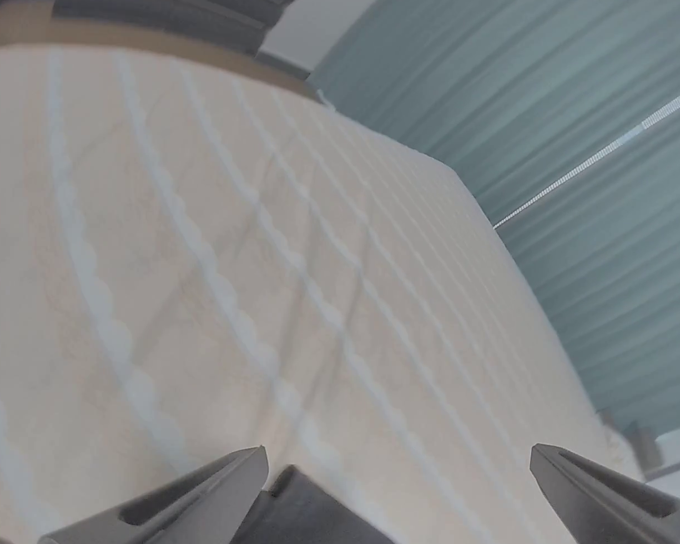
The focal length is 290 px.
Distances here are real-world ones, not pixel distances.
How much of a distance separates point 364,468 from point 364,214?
314mm

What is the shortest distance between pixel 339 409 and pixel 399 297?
17.3 cm

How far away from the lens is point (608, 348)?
3.554 ft

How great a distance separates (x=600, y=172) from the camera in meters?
1.00

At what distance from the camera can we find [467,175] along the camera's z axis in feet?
4.70

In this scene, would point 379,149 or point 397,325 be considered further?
point 379,149

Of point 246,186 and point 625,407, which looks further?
point 625,407

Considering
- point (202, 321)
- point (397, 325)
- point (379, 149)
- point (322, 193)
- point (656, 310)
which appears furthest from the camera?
point (656, 310)

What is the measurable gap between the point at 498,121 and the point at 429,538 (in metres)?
1.68

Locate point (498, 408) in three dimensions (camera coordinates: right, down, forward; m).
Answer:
(0.225, 0.197, 0.345)

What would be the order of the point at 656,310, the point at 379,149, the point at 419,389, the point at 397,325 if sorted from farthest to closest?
the point at 656,310 > the point at 379,149 > the point at 397,325 > the point at 419,389

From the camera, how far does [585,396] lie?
2.776 ft

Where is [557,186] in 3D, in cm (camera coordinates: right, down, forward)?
(104.5, -46.6, 115.3)

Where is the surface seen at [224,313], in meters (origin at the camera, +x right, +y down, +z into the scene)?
(-0.079, 0.027, 0.192)

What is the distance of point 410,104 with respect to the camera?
156.0 cm

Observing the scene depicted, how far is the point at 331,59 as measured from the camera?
1819 mm

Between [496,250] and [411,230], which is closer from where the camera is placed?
[411,230]

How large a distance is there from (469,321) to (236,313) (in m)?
0.37

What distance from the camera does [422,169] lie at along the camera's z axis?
0.82 m

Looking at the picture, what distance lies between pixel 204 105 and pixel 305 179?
150 millimetres

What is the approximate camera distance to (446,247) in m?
0.55

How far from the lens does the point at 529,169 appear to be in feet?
4.02

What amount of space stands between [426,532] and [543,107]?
1693 millimetres
